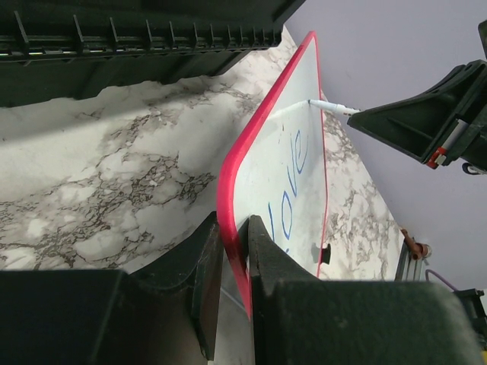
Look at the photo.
If this image is rotated 90 degrees clockwise, would the white marker at (333, 108) end up below or above the gripper?
A. above
B. below
=> B. below
If you swept your gaze across the photo from one side edge to the other, which edge, right or left, should you start from to reach the white marker at (333, 108) as late as possible?
A. right
B. left
=> B. left
